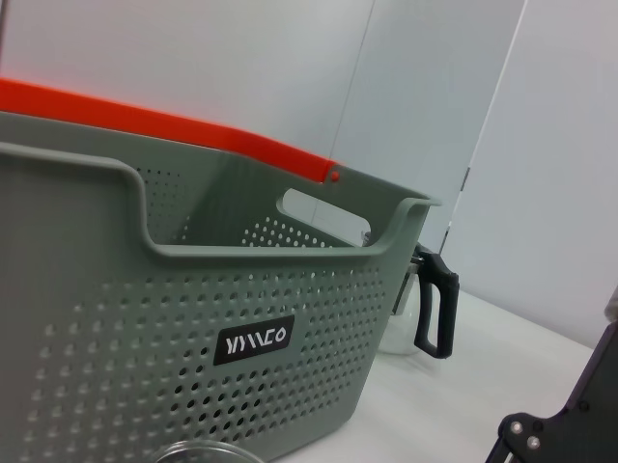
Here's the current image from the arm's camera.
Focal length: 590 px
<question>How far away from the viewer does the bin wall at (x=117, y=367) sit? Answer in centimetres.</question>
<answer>27.3 cm.</answer>
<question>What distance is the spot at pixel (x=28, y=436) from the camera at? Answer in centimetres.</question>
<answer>Maybe 25.3 cm.</answer>
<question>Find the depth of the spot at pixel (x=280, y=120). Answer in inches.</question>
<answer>The camera is 25.6 in from the spot at pixel (x=280, y=120).</answer>
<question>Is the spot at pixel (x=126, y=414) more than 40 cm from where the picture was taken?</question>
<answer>Nope.</answer>
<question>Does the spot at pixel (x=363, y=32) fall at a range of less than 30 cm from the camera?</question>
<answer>Nope.</answer>
